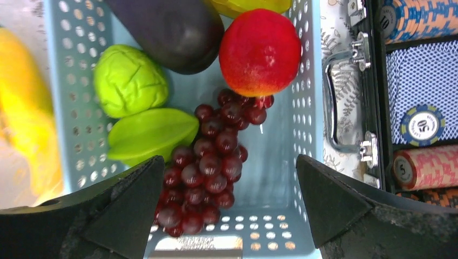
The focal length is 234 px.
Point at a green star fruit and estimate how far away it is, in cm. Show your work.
Location: (151, 135)
Edge pixels: (108, 142), (198, 129)
Apparent span = √((198 − 108)² + (142 − 129)²) = 91 px
Actual span ≈ 9.2 cm
Distance from the camera = focal length × actual span / apparent span = 234 × 9.2 / 91 = 23.7 cm
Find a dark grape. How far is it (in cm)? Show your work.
Location: (208, 162)
Edge pixels: (209, 153), (209, 176)
Apparent span = 176 − 153 = 23 px
Actual span ≈ 1.9 cm
Distance from the camera = focal length × actual span / apparent span = 234 × 1.9 / 23 = 19.3 cm
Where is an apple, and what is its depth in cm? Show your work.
Location: (260, 51)
Edge pixels: (219, 52), (301, 52)
Apparent span = 301 − 219 = 82 px
Actual span ≈ 6.6 cm
Distance from the camera = focal length × actual span / apparent span = 234 × 6.6 / 82 = 18.8 cm
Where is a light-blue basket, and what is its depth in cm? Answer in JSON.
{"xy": [70, 108], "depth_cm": 19.7}
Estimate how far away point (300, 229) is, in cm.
22.1
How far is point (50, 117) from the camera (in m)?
0.201
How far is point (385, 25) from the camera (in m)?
0.218
